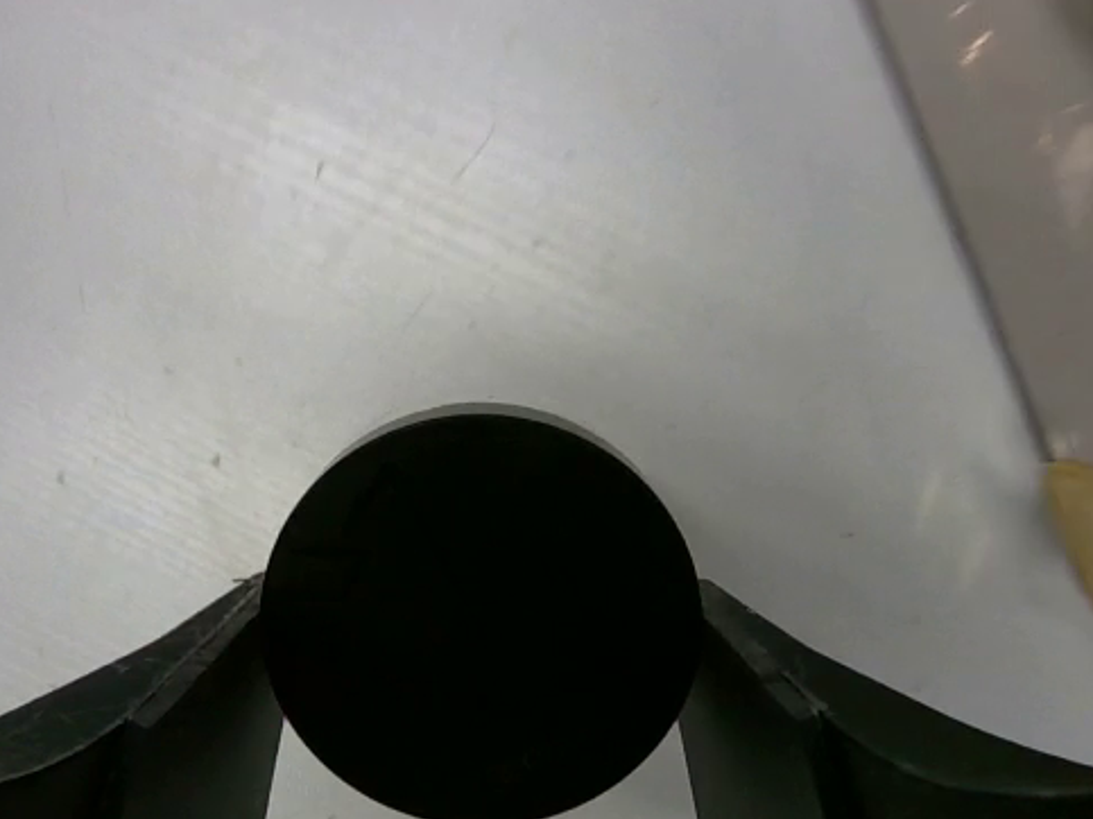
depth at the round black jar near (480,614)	132mm
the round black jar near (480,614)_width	64mm
